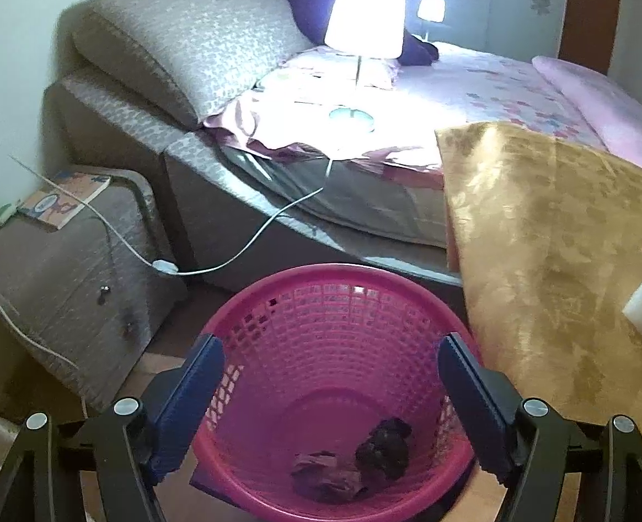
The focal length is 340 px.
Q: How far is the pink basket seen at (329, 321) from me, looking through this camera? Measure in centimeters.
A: 31.2 centimeters
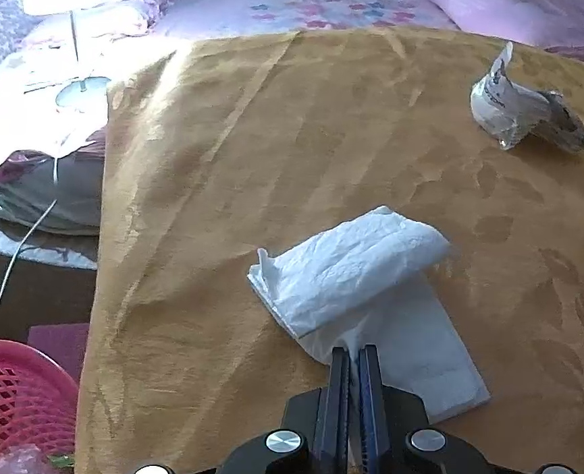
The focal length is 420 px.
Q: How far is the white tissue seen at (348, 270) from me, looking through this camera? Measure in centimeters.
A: 13.2 centimeters
